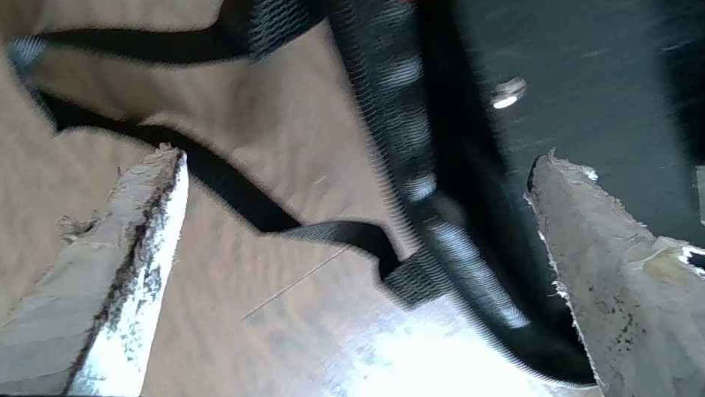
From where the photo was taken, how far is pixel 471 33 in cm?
15.2

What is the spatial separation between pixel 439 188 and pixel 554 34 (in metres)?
0.062

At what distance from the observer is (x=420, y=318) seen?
0.418 metres

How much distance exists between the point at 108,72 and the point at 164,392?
0.916 ft

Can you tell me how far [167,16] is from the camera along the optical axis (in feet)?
0.851

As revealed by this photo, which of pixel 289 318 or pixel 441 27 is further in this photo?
pixel 289 318

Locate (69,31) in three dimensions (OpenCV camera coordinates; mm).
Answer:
(-148, -87, 237)

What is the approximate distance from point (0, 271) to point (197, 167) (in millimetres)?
168

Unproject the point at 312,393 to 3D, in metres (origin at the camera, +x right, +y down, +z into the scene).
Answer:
(-0.039, 0.181, 0.442)

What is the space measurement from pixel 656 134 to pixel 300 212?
0.714 ft

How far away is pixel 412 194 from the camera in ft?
0.529

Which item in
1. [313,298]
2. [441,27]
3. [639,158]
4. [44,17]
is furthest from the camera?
[313,298]

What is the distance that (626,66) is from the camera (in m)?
0.173

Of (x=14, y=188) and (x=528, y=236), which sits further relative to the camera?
(x=14, y=188)

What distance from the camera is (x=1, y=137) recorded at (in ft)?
0.889

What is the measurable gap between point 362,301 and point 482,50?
0.275 m

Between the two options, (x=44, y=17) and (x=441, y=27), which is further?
(x=44, y=17)

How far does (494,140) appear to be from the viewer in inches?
6.89

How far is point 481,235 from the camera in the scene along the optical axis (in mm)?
187

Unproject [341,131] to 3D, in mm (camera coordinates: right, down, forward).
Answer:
(-9, -44, 316)

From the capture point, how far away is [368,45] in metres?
0.136

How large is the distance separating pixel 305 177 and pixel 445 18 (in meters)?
0.192

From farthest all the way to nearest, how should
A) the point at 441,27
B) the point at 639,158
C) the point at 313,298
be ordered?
the point at 313,298
the point at 639,158
the point at 441,27
